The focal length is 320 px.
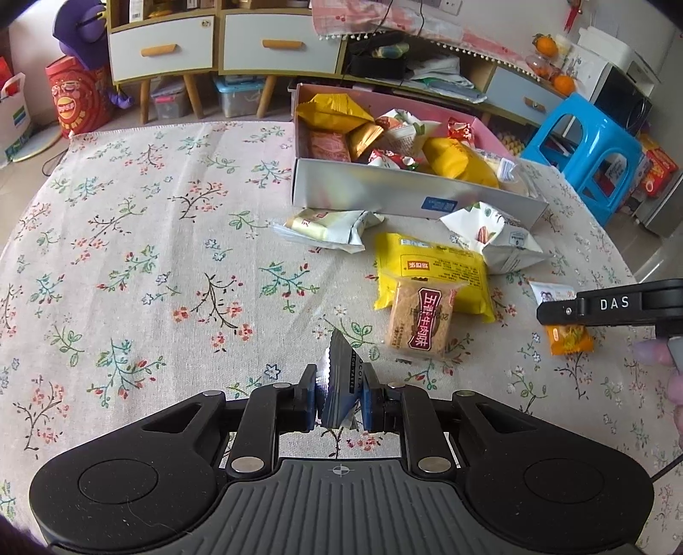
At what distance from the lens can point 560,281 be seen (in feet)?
0.88

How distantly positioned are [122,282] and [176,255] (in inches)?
1.82

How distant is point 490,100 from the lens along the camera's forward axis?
93.1 centimetres

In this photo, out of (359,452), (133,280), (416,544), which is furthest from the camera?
(133,280)

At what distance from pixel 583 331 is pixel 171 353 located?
11.63 inches

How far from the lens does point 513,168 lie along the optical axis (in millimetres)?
254

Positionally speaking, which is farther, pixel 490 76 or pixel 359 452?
pixel 490 76

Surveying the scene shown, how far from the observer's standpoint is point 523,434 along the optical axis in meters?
0.07

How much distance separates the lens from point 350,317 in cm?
20.5

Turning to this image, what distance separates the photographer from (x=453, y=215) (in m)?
0.25

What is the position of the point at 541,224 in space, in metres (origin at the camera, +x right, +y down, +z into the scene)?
(0.237, -0.083, 0.320)

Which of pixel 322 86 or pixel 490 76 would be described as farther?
pixel 490 76

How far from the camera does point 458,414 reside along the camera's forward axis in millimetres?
86

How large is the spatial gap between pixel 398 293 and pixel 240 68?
987 millimetres

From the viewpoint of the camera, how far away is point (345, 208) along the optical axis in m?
0.26

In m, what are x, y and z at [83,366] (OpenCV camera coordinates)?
(-0.165, 0.046, 0.149)

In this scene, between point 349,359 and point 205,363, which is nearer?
point 349,359

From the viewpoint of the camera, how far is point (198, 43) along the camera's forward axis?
0.66 m

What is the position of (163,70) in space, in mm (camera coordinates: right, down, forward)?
(-565, -708, 699)

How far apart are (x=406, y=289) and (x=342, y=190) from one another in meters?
0.11

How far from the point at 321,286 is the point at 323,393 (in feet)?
0.35

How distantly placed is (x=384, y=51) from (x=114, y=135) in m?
0.83

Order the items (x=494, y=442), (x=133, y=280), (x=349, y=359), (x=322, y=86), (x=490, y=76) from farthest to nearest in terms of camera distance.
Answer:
(x=490, y=76) > (x=322, y=86) > (x=133, y=280) > (x=349, y=359) > (x=494, y=442)
